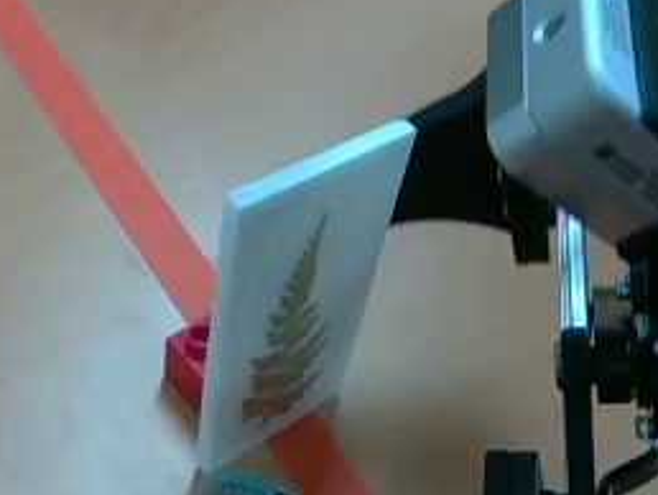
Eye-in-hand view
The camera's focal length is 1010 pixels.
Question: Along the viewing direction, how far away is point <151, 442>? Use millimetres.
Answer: around 299 mm

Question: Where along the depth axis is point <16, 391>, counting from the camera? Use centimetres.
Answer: around 30.0 cm

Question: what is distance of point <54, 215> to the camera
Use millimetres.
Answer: around 345 mm

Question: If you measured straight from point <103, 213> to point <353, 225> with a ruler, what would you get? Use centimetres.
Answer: around 12.9 cm

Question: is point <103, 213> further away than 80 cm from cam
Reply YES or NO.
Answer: NO

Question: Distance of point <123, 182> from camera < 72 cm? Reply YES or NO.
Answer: YES

